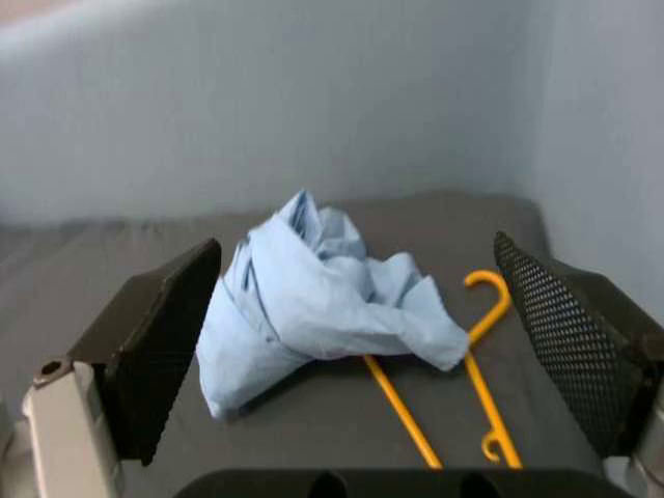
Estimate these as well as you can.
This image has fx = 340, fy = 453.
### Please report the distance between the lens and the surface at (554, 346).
It's 9.1 centimetres away.

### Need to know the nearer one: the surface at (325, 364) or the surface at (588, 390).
The surface at (588, 390) sits closer.

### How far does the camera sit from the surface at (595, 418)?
7.9 centimetres.

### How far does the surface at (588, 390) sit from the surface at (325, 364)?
Somewhere around 38.6 centimetres.

